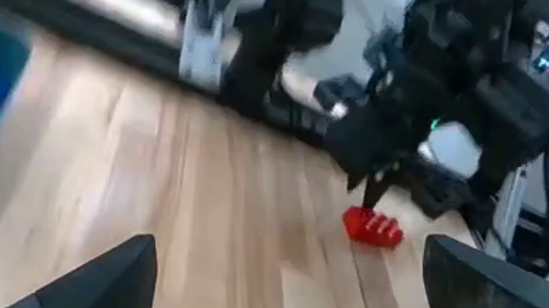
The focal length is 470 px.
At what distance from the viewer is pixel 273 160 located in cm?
53.0

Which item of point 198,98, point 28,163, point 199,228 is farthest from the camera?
point 198,98

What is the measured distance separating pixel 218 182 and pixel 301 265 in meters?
0.11

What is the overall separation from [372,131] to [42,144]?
295 millimetres

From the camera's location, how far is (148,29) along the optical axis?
571 millimetres

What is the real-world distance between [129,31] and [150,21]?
56mm

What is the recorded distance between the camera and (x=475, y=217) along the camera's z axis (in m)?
0.66

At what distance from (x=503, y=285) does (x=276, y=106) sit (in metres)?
0.51

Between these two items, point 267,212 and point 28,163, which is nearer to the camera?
point 28,163

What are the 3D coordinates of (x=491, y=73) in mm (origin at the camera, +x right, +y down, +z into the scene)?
(183, -68, 409)

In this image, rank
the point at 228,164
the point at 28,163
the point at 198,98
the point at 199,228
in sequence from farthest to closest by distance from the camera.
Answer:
the point at 198,98
the point at 228,164
the point at 199,228
the point at 28,163

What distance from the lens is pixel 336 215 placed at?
0.52m

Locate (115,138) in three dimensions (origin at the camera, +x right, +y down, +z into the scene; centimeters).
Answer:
(-14.4, -1.4, 42.1)

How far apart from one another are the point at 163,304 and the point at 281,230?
6.11 inches

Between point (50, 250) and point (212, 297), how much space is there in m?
0.12

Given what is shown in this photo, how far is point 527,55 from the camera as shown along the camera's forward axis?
0.41 m

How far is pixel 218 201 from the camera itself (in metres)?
0.43

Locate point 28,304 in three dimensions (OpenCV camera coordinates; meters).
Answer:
(-0.037, 0.022, 0.067)

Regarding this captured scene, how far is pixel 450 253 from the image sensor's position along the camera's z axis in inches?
3.77

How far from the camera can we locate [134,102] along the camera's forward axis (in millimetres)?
474

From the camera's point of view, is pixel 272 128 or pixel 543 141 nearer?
pixel 543 141

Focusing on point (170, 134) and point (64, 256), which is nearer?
point (64, 256)

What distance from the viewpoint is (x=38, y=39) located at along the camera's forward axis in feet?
1.53
